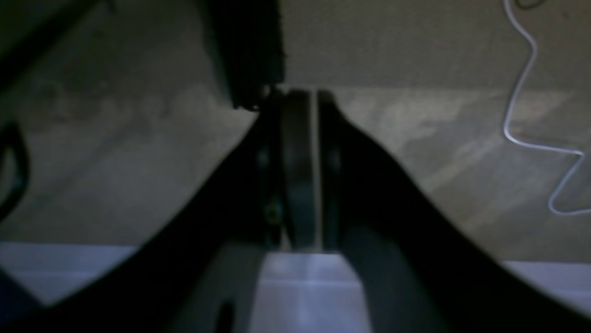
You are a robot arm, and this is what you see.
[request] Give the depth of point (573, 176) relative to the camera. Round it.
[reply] 89cm
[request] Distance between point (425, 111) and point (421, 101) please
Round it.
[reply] 3cm
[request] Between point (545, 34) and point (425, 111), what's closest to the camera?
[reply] Point (545, 34)
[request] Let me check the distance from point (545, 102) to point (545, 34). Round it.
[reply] 16cm
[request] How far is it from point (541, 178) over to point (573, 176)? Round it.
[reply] 7cm
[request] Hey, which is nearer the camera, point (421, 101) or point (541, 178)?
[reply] Point (421, 101)
